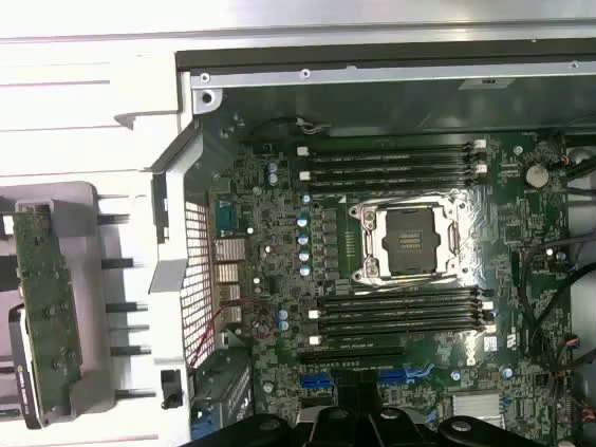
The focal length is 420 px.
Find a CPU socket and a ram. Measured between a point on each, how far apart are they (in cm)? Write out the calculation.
CPU socket: at (410, 238), depth ≈ 36.2 cm
Ram: at (402, 305), depth ≈ 36.5 cm
Difference in the image plane ≈ 5.9 cm
Depth difference = 36.5 - 36.2 = 0.3 cm
Distance = sqrt(difference in the image plane^2 + depth difference^2) = sqrt(5.9^2 + 0.3^2) = 5.9 cm
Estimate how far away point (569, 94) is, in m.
0.262
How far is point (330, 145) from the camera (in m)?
0.357
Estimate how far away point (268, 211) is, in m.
0.360
